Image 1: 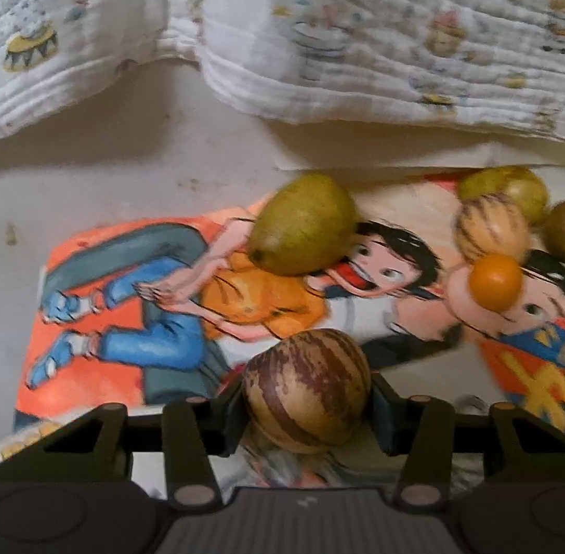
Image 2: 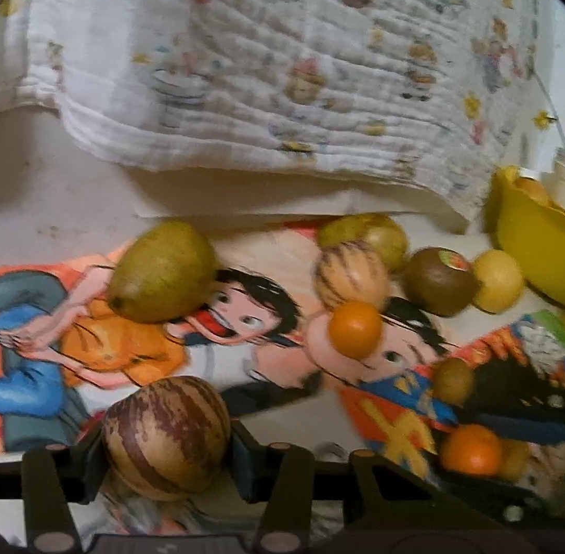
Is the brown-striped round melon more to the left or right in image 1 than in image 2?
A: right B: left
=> A
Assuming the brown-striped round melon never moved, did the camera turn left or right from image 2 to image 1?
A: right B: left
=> B
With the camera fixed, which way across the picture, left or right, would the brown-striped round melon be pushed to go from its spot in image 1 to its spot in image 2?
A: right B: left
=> B
